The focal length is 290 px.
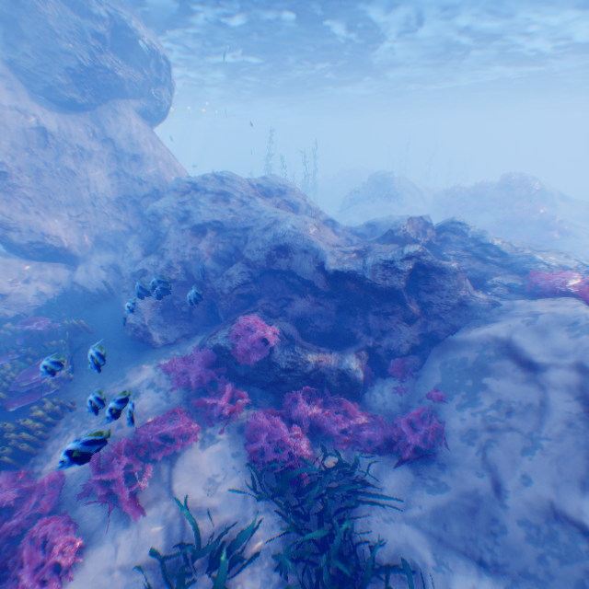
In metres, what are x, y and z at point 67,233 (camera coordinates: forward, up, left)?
(11.73, 2.44, 9.03)

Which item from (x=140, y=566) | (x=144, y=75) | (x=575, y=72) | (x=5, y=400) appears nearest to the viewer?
(x=140, y=566)

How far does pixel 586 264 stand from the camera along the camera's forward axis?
9.41m

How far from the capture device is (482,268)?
9.47 meters

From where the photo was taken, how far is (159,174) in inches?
550

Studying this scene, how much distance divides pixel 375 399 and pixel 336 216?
2222cm

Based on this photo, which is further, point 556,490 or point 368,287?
point 368,287

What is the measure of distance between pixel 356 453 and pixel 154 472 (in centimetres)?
431

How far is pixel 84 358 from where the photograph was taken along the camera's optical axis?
8789mm

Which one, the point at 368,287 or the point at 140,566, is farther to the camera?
the point at 368,287

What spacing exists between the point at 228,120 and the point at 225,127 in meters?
14.5

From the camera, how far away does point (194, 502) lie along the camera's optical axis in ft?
18.8

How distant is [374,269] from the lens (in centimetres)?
790

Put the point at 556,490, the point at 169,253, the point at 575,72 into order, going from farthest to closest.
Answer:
the point at 575,72 → the point at 169,253 → the point at 556,490

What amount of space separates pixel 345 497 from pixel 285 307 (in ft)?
16.6

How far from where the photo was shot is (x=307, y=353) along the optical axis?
7570mm

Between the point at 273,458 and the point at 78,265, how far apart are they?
1091 cm

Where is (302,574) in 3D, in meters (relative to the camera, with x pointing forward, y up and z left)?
(4.62, -4.40, -0.12)

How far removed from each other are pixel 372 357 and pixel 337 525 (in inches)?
166

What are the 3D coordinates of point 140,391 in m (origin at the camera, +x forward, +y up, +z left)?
(7.73, -2.55, 4.04)

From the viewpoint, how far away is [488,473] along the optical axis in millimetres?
5570

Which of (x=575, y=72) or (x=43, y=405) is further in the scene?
(x=575, y=72)

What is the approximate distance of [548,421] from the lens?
17.7ft
